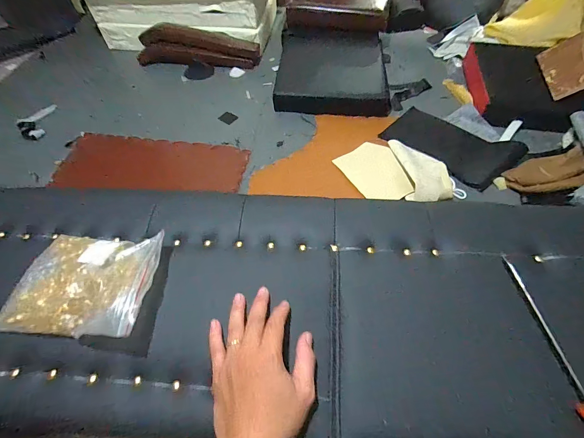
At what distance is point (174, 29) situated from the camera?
1550 millimetres

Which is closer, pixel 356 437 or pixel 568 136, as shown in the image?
pixel 356 437

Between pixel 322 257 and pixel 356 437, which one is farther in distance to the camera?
pixel 322 257

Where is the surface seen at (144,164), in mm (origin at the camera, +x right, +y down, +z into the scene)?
(-525, -193, 1096)

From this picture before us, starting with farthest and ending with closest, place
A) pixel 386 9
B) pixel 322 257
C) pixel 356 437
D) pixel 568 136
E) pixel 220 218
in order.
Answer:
pixel 386 9
pixel 568 136
pixel 220 218
pixel 322 257
pixel 356 437

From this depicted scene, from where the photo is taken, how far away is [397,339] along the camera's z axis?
40.8 centimetres

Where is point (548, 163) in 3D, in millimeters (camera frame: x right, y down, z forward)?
(838, -180, 1005)

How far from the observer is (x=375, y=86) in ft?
4.251

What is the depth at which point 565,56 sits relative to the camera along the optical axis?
44.93 inches

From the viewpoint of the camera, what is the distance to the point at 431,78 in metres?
1.351

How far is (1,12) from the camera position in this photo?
5.907ft

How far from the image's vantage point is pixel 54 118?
140.5cm

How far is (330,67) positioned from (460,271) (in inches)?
47.47

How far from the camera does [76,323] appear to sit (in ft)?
1.241

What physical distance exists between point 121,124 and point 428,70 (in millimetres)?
1385

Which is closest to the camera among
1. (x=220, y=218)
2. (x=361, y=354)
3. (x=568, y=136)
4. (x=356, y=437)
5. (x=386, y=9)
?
(x=356, y=437)

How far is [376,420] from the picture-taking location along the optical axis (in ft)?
1.153

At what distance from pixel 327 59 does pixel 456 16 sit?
0.732 metres

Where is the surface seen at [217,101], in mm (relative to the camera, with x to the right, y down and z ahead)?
(-330, -523, 1372)

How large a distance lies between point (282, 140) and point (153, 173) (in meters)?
0.478

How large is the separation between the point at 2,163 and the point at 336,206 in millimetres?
1533

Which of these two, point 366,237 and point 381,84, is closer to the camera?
point 366,237

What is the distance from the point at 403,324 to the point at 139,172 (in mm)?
968
